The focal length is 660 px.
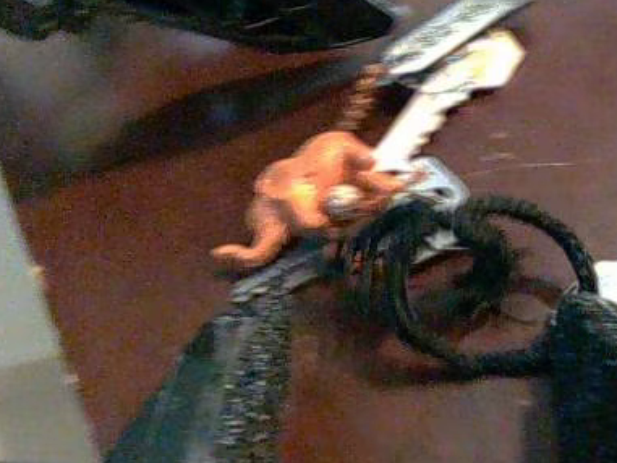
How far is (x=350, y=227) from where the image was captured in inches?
5.31

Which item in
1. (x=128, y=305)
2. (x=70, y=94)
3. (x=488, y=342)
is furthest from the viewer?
(x=70, y=94)

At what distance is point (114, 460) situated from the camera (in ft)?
0.253

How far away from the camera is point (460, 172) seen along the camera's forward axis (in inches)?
5.77

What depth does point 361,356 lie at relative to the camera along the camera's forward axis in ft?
0.409

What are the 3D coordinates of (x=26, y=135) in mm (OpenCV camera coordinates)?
(-82, -28, 200)

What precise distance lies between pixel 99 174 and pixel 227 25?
0.056 meters

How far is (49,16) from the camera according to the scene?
154 mm

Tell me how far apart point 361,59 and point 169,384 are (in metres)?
0.122

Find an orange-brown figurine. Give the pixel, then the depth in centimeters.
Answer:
(308, 188), 13.8 centimeters

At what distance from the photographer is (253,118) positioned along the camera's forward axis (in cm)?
17.9

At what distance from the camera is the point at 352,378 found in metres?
0.123

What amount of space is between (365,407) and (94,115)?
0.126 m

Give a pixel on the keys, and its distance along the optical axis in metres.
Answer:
(454, 67), 0.161 metres

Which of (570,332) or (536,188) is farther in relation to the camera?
(536,188)

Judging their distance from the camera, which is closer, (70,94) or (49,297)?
(49,297)

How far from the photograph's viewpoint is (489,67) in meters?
0.160

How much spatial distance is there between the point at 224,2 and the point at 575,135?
0.085 metres

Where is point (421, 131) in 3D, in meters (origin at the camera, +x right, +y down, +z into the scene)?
(0.027, -0.024, 0.154)
